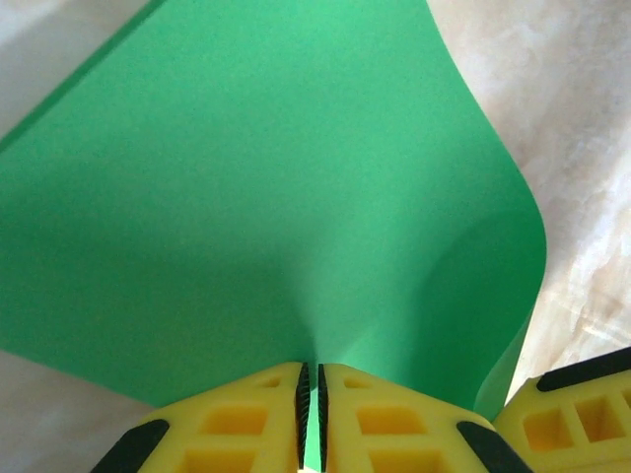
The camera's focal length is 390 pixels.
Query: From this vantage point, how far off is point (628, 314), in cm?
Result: 24.0 cm or so.
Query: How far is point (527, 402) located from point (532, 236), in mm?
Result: Estimated: 60 mm.
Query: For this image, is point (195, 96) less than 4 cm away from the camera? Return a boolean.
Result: False
